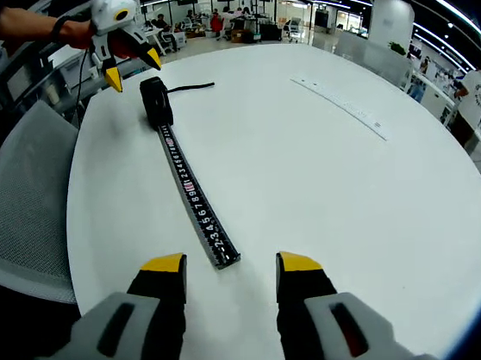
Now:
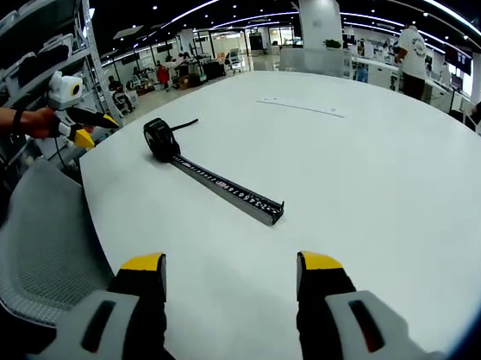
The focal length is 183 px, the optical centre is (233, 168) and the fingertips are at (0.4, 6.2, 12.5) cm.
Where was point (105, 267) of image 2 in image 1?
[64, 240]
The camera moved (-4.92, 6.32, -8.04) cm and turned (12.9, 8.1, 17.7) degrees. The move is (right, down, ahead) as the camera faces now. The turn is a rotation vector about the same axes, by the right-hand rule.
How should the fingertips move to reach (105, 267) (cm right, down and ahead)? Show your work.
Match in image 1: (64, 240)
Lens distortion: too large to triangulate
Depth ≈ 21.0 cm
Right of the camera ≈ -20.9 cm
Down from the camera ≈ 16.2 cm
From the fingertips = (right, down, depth) - fingertips = (-20.9, 16.2, 21.0) - (0.4, 6.2, 12.5) = (-21.3, 10.0, 8.5) cm
Between the fingers? no
